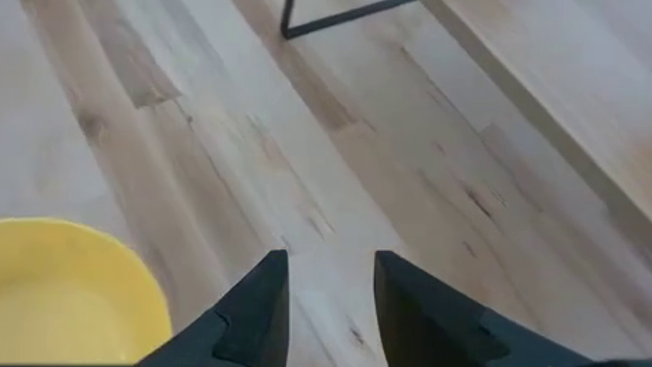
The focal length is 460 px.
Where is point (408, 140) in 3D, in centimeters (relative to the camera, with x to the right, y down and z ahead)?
(7.1, -3.7, 40.6)

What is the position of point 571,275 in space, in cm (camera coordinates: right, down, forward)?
(19.4, 7.3, 37.9)

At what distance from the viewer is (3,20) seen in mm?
365

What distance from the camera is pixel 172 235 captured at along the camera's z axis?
31.3 centimetres

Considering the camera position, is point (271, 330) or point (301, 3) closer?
point (271, 330)

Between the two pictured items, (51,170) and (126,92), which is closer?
(51,170)

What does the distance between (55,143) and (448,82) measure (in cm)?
34.8

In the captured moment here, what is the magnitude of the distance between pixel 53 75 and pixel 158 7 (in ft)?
0.382

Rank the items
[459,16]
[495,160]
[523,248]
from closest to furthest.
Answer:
[459,16]
[523,248]
[495,160]

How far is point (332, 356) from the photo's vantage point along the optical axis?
301 millimetres

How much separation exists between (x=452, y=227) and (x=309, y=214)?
0.380 feet

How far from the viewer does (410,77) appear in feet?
1.460

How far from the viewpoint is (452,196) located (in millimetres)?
389

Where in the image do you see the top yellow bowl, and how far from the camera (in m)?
(2, 305), 0.200 m

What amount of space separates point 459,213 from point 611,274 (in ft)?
0.435

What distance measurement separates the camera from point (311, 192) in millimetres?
357

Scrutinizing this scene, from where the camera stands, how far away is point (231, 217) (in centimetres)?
33.1

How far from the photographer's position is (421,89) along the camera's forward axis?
1.447ft
